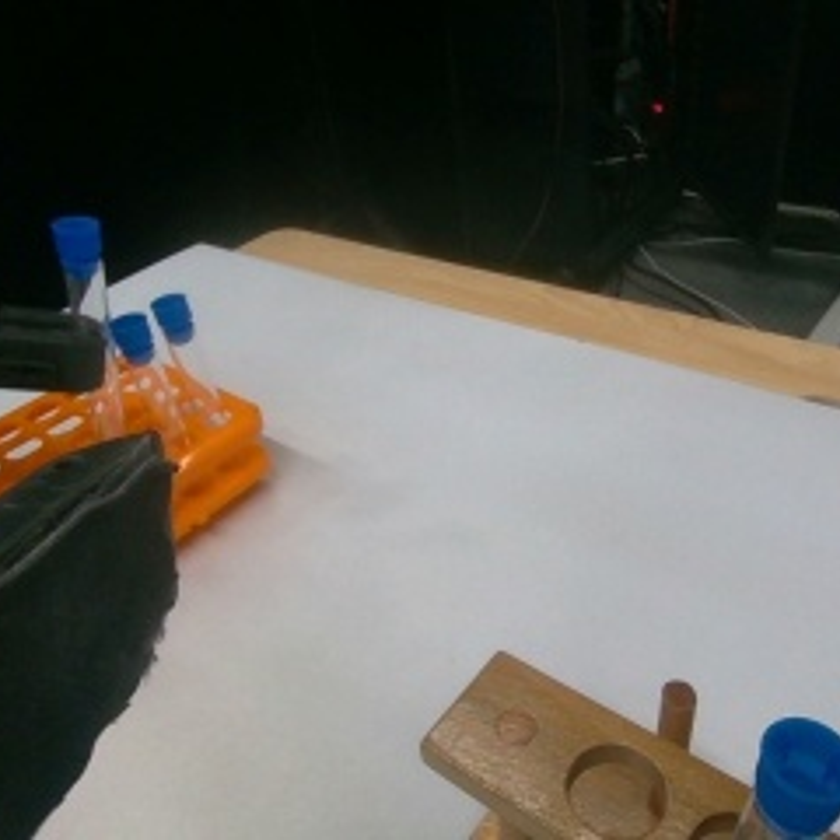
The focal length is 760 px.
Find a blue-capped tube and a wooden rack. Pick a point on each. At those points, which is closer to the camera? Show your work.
Blue-capped tube: at (796, 782), depth ≈ 13.3 cm
Wooden rack: at (547, 743), depth ≈ 18.4 cm
Comparison: 13.3 < 18.4
Closer: blue-capped tube
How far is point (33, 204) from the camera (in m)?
1.214
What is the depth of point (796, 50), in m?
1.435
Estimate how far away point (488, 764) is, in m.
0.181
